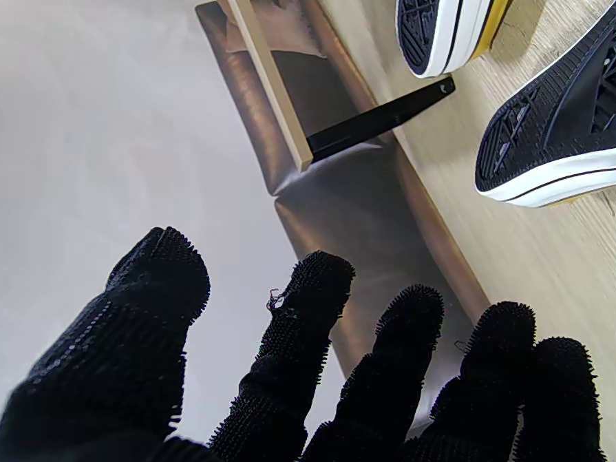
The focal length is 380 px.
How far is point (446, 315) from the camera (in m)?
0.499
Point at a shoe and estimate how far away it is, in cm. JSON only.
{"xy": [445, 28], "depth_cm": 23.7}
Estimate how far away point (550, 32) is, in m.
0.223
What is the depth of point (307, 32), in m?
0.677
